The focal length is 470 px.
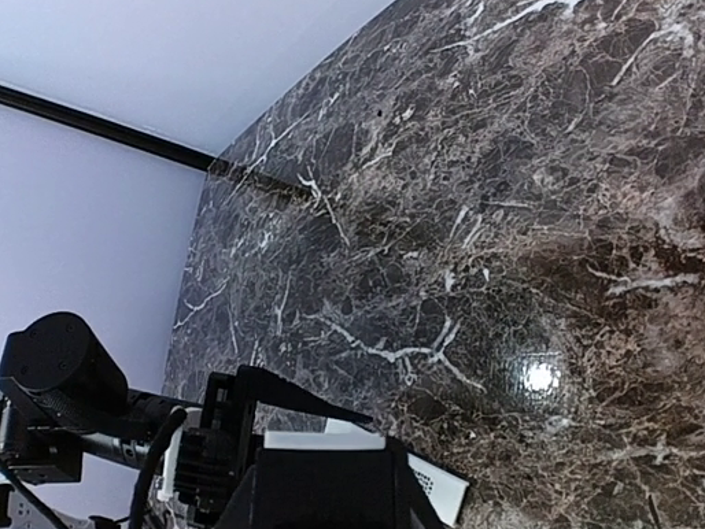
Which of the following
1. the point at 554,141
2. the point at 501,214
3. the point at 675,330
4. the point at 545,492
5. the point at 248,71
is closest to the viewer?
the point at 675,330

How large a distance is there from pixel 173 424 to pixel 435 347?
0.561ft

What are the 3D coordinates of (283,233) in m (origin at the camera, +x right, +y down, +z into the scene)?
(-0.079, -0.035, 0.534)

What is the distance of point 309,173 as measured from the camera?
1.699 feet

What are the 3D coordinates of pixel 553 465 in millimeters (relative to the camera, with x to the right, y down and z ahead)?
(100, 100, 205)

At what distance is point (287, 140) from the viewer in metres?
0.607

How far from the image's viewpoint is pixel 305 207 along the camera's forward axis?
50.4 centimetres

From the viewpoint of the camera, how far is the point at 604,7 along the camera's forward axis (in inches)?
9.26

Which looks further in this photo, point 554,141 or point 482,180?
point 482,180

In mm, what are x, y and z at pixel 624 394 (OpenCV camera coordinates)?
(125, 60, 187)

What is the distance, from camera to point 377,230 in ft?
1.255

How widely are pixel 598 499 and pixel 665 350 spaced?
7.5 cm

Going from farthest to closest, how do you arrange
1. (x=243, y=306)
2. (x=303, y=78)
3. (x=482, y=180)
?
(x=303, y=78) > (x=243, y=306) > (x=482, y=180)

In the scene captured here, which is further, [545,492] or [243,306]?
[243,306]

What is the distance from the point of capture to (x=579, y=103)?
0.244m

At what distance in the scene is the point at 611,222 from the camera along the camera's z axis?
0.214 m

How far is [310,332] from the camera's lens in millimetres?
430

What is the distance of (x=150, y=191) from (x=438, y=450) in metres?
0.853

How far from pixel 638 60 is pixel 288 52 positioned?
0.516m

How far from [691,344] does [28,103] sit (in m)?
1.071

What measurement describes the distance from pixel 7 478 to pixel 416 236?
14.19 inches

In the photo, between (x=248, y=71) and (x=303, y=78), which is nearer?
(x=303, y=78)

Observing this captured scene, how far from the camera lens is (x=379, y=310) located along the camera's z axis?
355mm
